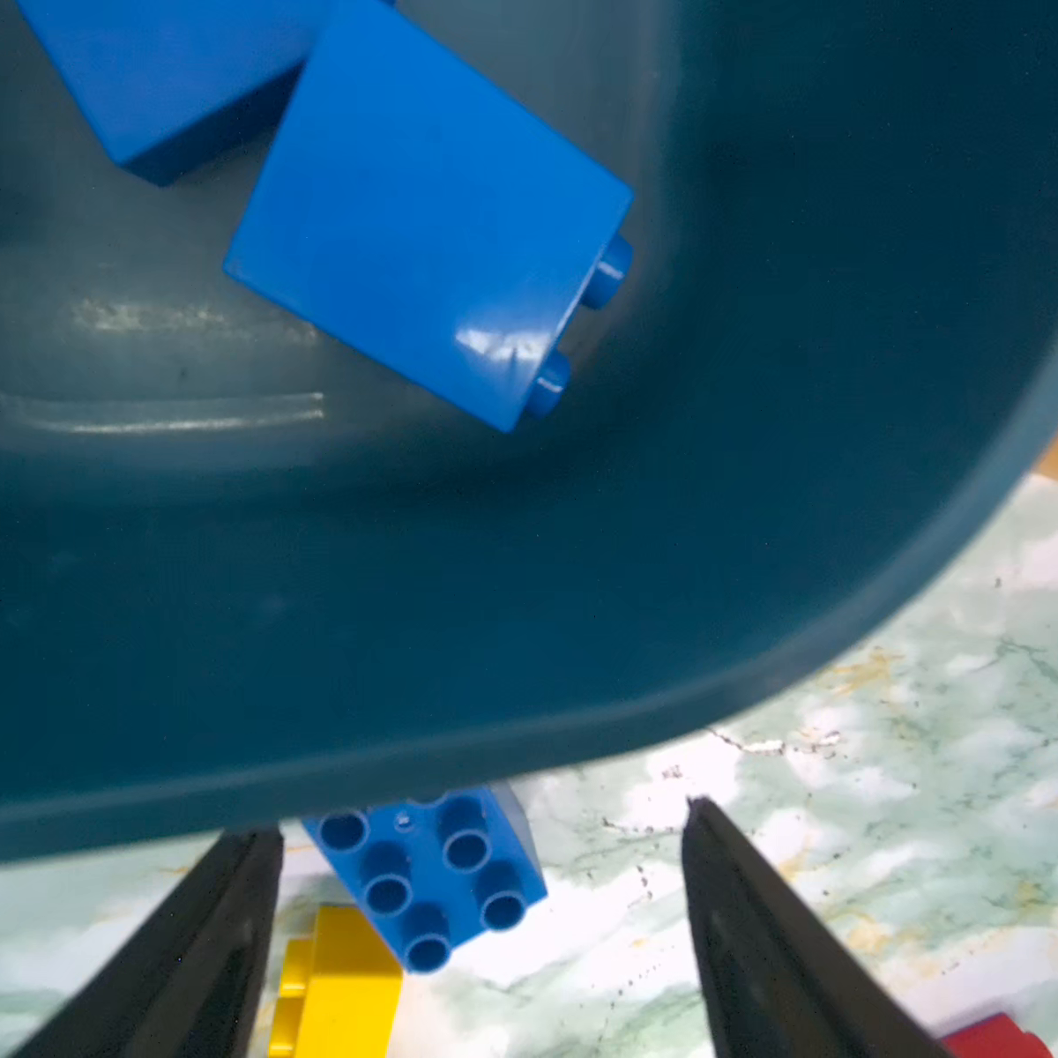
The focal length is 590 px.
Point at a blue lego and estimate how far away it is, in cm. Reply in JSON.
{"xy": [427, 233], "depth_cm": 7.2}
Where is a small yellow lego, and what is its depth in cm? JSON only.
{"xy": [339, 994], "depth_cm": 12.3}
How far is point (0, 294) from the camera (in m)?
0.091
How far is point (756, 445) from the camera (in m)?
0.074
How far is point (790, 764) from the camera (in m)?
0.148
